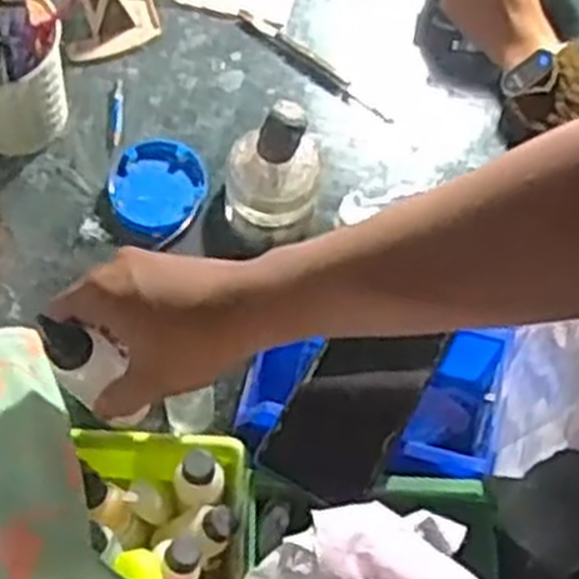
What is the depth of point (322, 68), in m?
0.872
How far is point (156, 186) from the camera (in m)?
0.812
